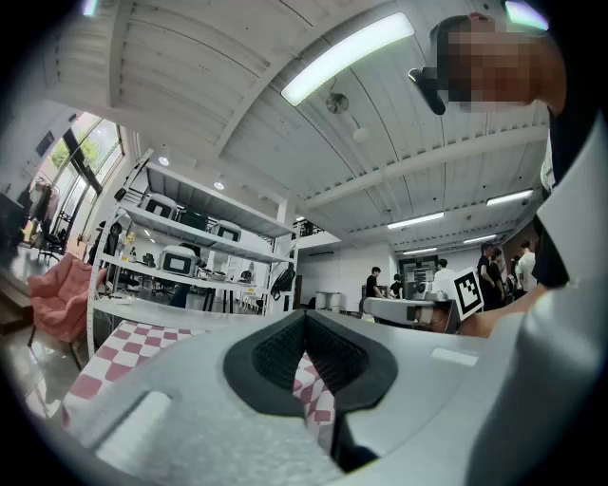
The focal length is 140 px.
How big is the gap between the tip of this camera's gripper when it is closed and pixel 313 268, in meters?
6.358

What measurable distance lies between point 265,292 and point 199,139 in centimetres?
245.5

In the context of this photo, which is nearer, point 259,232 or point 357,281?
point 259,232

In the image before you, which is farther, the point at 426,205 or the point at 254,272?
the point at 254,272

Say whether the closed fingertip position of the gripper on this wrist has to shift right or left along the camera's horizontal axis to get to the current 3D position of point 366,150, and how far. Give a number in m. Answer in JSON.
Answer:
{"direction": "right", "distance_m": 0.915}

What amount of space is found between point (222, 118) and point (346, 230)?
4090mm

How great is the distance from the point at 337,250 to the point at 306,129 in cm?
490.5

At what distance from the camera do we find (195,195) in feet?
4.379

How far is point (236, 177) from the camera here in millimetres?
2188

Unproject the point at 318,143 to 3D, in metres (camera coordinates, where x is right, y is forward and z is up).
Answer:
(0.221, 1.815, 1.386)

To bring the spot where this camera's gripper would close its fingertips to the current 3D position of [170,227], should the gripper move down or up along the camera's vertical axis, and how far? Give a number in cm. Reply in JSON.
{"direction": "up", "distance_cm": 18.3}

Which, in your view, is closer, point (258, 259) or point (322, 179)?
point (258, 259)

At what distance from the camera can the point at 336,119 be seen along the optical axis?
1430 millimetres

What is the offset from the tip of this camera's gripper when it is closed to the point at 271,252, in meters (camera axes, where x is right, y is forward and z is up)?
(-0.393, 1.597, -0.093)

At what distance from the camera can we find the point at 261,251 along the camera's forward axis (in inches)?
63.76

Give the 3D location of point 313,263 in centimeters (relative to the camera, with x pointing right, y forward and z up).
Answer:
(48.7, 641.4, -101.9)

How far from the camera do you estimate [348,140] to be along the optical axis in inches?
67.27

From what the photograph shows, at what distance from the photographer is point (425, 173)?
1.922m

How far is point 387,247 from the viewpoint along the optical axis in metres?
4.770

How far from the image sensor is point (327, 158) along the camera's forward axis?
206.4cm

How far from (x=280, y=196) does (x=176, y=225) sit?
6.363 ft

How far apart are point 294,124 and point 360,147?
98.1 centimetres

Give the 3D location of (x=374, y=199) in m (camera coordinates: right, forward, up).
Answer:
(1.543, 2.854, 0.889)

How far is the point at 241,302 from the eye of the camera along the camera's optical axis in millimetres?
4190

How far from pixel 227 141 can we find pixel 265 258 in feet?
6.180

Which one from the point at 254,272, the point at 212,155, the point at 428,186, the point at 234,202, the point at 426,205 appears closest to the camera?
the point at 234,202

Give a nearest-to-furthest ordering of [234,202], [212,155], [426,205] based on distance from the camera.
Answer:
[234,202] → [212,155] → [426,205]
